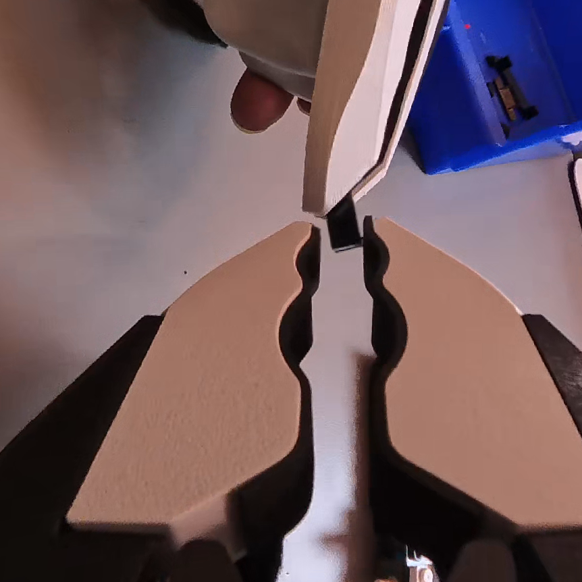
Q1. Can you tell how far the point at x=256, y=271 is from the camera? (in mm) A rough figure will do.
A1. 108 millimeters from the camera.

Q2. How far is the point at x=247, y=155 to the point at x=504, y=326? (in mm) A rough figure will do.
A2. They're about 142 millimeters apart.

Q3. Let me know whether the point at x=48, y=163 is farther from the camera than 82 millimeters.
A3. Yes.

Q4. how much behind the point at x=431, y=420 is the point at x=368, y=107
(in mm) A rough figure will do.
A4. That's about 53 millimeters.

Q5. How far apart are the point at x=256, y=271 and the point at x=176, y=173 in real space, point to point? (in mm) A rough figure will do.
A5. 92 millimeters

Q6. Figure out whether the point at x=504, y=326 or the point at x=247, y=155 is nearer the camera.
A6. The point at x=504, y=326 sits closer.

Q7. what depth is the point at x=176, y=173 at
(in mm) A rough figure will do.
A7. It's about 186 millimeters away.

